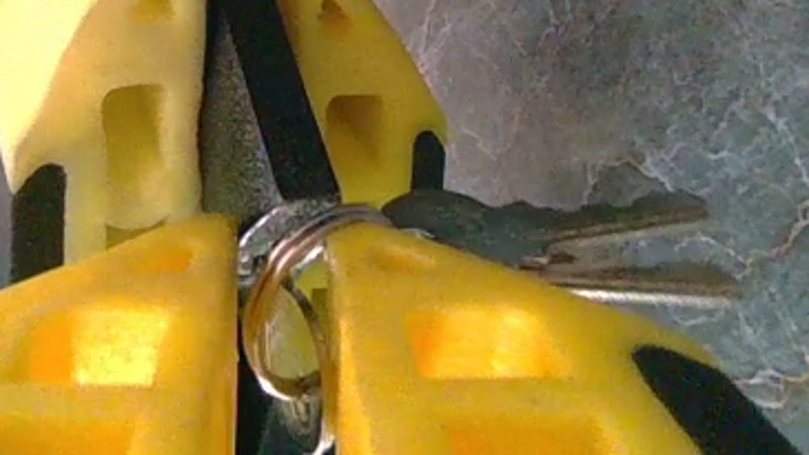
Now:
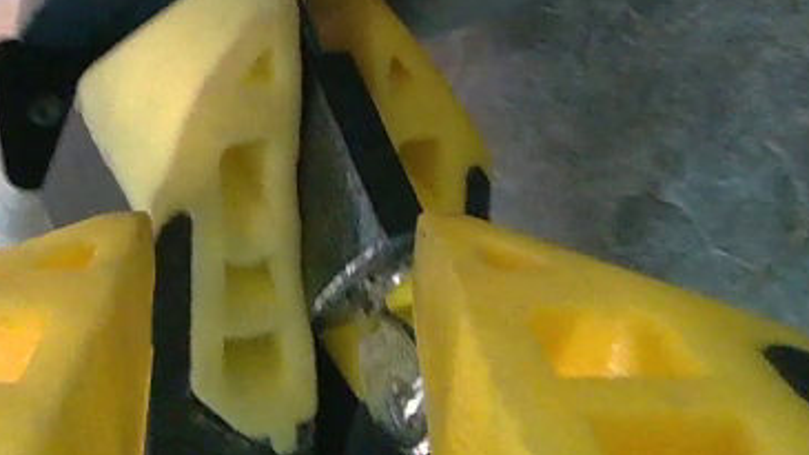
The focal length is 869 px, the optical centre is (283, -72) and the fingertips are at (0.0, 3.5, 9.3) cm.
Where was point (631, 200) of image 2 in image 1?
[611, 172]
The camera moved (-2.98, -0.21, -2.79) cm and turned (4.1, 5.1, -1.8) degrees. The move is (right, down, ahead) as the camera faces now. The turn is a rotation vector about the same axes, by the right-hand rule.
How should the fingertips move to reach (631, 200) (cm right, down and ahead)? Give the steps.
In image 1: (611, 172)
Lens distortion: small
Without the rotation = (611, 172) rotated by (-4.1, -5.1, 1.8) degrees = (523, 241)
Parallax in x = 523 - 631 = -108 px
Pixels from centre = 523 - 283 = 240 px
Depth = (focal length * move right - pixels from centre * move ahead) / parallax = (869 * (-2.98) - 240 * (-2.79)) / (-108) = (-2589.62 - (-669.6)) / (-108) = -1920.02 / (-108) = 17.8 cm
Right of the camera = (x - centre x) * depth / focal length = (631 - 283) * 17.8 / 869 = 7.1 cm
Down from the camera = (y - centre y) * depth / focal length = (200 - (-72)) * 17.8 / 869 = 5.6 cm
Offset = (right, down, depth) - fingertips = (7.1, 5.6, 17.8) - (0.0, 3.5, 9.3) = (7.1, 2.1, 8.5) cm
Between the fingers? no
